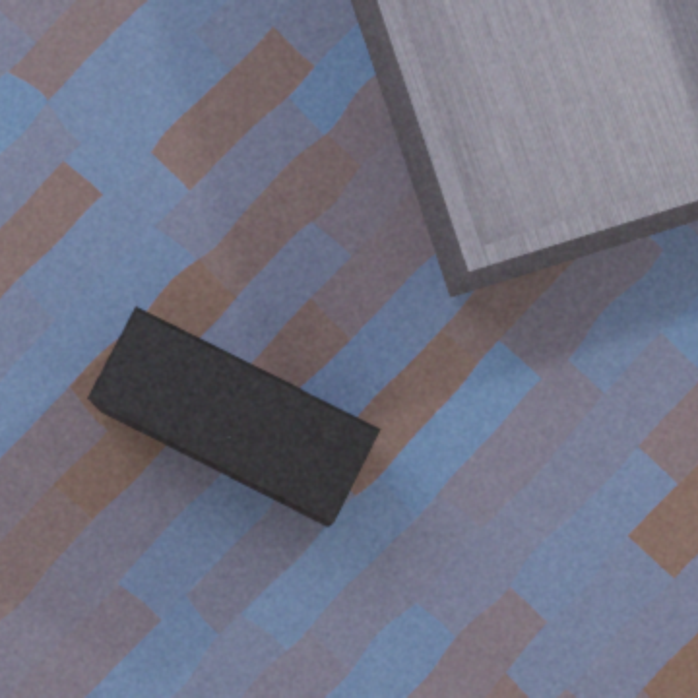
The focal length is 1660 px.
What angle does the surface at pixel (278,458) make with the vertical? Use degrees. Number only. 90
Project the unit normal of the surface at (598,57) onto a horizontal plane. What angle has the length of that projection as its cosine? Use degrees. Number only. 90
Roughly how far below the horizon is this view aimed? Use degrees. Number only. 82
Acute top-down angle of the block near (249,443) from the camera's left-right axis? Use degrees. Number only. 26
